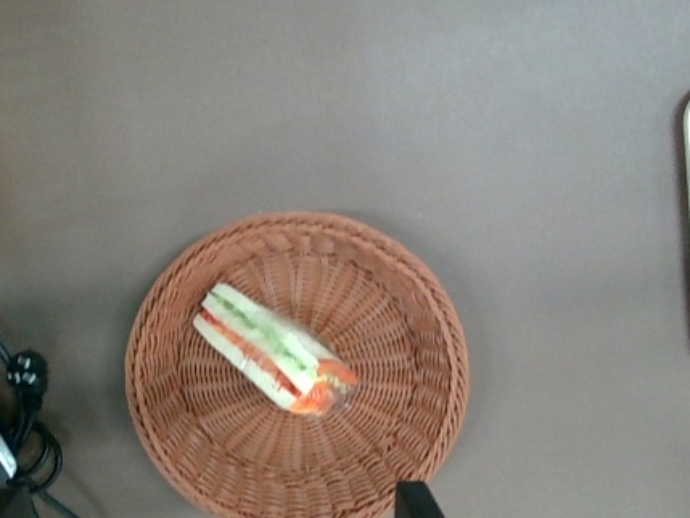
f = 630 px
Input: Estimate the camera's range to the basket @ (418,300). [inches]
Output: 20.9 inches
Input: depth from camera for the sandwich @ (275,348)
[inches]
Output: 19.0 inches
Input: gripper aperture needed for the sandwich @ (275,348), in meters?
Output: 0.054 meters
